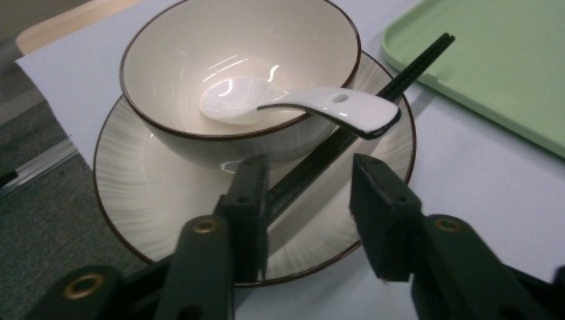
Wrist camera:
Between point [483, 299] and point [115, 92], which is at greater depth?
point [115, 92]

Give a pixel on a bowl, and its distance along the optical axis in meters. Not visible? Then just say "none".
[200, 60], 0.18 m

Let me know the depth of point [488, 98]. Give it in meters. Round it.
0.20 m

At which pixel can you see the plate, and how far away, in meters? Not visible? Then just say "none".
[153, 200], 0.17 m

